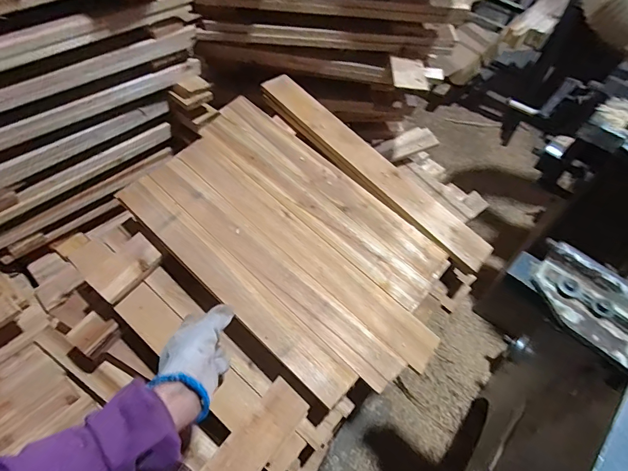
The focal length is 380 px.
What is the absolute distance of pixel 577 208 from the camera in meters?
0.847

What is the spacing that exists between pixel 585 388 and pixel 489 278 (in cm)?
82.5

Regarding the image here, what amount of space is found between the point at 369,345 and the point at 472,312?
903mm

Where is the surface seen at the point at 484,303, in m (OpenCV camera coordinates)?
(0.574, 0.228, 1.294)

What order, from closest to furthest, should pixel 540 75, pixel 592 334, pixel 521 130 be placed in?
1. pixel 592 334
2. pixel 540 75
3. pixel 521 130

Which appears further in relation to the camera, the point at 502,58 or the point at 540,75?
the point at 502,58

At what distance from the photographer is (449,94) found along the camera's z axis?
6.417 ft

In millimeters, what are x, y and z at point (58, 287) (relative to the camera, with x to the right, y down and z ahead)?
(-505, 102, 759)

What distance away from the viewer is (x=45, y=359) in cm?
69.4

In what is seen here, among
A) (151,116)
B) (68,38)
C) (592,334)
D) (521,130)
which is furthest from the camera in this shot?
(521,130)

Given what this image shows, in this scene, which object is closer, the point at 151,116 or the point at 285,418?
the point at 285,418

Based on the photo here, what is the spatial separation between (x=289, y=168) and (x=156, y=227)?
0.242 meters

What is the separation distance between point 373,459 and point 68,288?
0.927 m

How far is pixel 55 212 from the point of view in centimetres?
74.3

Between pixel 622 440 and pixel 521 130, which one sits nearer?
pixel 622 440

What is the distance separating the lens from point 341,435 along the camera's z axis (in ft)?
3.714

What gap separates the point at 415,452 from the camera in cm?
112.8

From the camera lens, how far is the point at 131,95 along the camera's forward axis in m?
0.712

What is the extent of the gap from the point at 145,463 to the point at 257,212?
1.245 feet

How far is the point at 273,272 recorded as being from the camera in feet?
1.937

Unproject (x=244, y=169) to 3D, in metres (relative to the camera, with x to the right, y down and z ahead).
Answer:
(-0.123, -0.116, 0.676)

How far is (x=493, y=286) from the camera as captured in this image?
1273 mm

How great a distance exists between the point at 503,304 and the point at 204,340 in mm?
1095
